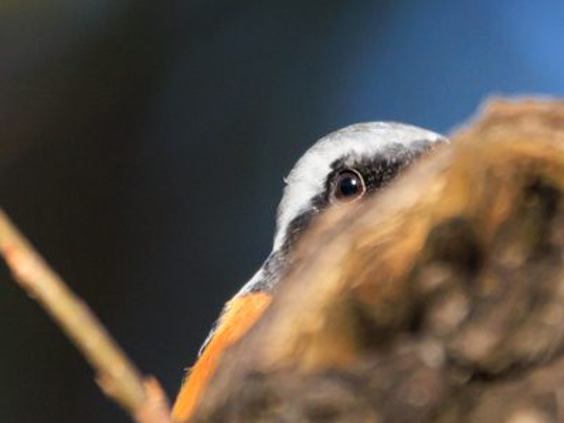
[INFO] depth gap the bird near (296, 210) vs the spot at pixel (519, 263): 12.9 cm
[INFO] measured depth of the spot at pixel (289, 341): 9.1 cm
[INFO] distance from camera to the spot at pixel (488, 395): 9.0 cm
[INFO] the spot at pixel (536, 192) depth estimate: 9.4 cm
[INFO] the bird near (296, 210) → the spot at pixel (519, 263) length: 13.0 cm
